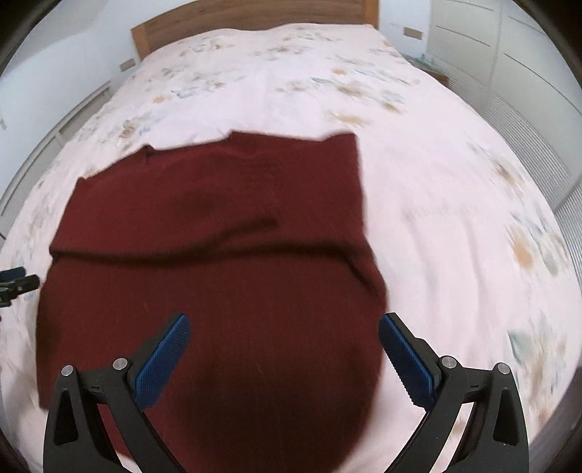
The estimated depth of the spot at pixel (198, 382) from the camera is 0.149 meters.
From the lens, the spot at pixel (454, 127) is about 0.322 meters away.
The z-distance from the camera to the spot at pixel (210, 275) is 0.196 meters.
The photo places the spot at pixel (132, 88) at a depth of 0.696 meters.
